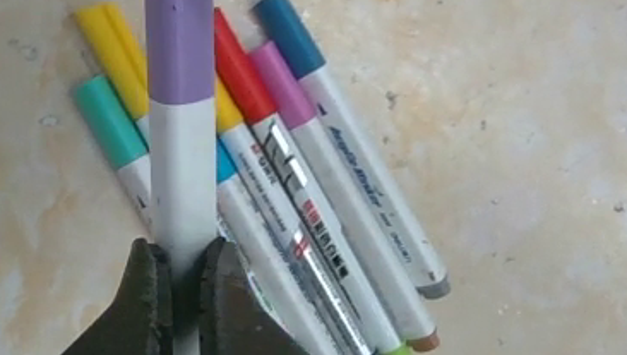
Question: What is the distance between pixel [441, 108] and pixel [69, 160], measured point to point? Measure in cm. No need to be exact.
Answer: 14

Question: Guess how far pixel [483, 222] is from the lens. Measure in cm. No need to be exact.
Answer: 29

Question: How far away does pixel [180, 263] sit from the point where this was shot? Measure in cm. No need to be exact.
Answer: 13

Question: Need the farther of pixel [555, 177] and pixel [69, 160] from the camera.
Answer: pixel [555, 177]

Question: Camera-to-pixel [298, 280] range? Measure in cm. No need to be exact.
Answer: 26

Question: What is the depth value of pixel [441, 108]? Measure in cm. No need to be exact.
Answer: 28

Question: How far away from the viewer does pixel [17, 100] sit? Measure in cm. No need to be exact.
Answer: 24

